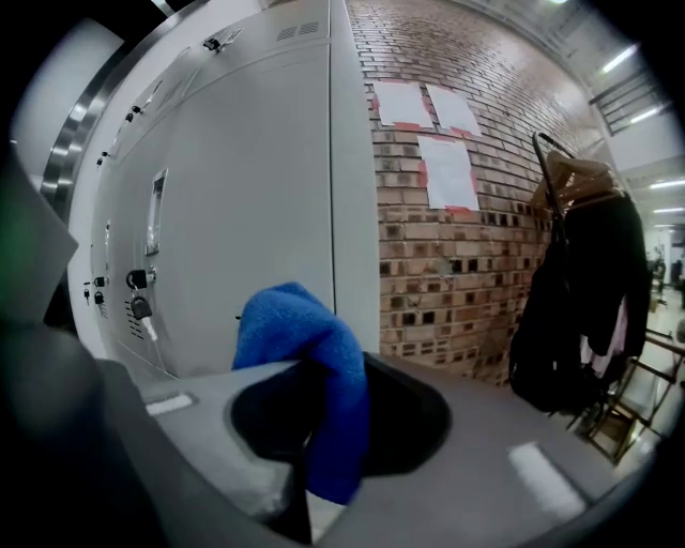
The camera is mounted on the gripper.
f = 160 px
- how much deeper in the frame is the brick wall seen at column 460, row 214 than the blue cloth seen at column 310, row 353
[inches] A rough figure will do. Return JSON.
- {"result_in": 16}
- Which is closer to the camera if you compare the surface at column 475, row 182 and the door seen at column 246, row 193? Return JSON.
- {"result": "door seen at column 246, row 193"}
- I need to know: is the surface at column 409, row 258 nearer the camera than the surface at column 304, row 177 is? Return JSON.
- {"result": false}
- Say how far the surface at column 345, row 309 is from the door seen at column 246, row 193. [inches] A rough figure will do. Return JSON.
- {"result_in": 5}
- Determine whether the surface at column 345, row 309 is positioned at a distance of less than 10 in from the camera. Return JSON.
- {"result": true}
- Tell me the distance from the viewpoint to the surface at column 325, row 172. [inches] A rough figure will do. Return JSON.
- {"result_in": 4}
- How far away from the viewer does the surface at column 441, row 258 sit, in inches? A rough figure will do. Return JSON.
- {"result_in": 20}
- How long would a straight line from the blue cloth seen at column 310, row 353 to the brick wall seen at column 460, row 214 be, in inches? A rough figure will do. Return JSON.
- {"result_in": 26}
